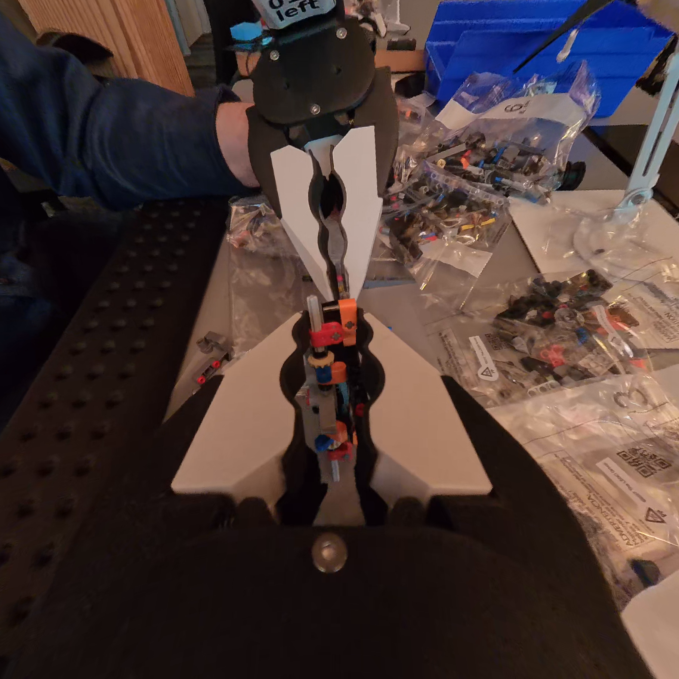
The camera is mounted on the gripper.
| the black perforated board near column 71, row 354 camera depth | 0.227m. |
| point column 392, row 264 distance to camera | 0.303m. |
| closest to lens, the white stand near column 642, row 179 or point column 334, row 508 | Point column 334, row 508. |
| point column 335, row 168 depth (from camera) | 0.176m. |
